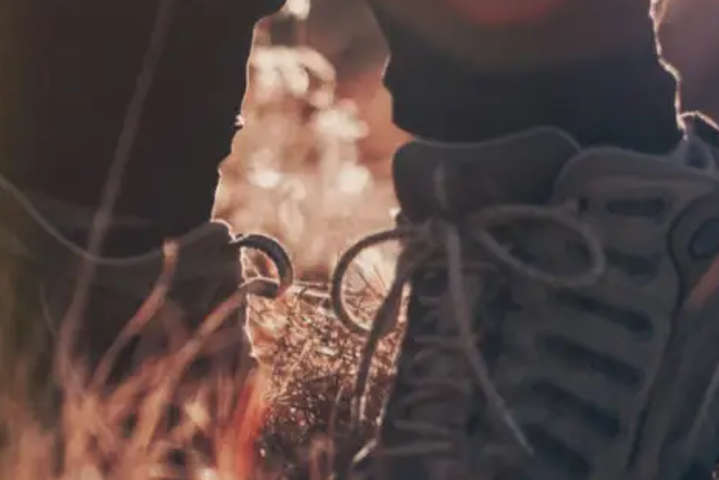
distance from camera to the shoe tongue near (480, 174)? Give it in mm. Return JSON.
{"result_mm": 1089}
Estimate depth: point (299, 370). Give it in mm. Return JSON.
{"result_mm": 1191}
In this picture, how far from the camera is point (453, 253)? Give it in mm. Return JSON.
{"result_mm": 1056}
